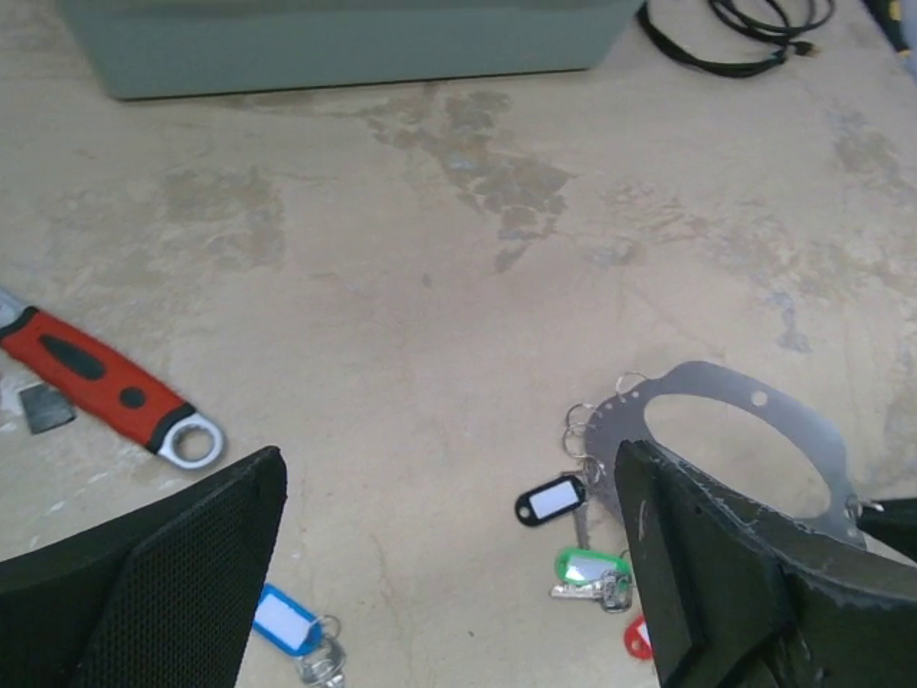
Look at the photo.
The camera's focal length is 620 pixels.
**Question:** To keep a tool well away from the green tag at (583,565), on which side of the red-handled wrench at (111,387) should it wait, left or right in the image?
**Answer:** left

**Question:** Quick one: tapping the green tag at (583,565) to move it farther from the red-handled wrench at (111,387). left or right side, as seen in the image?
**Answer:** left

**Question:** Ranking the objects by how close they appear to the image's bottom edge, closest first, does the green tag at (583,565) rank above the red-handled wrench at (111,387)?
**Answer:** yes

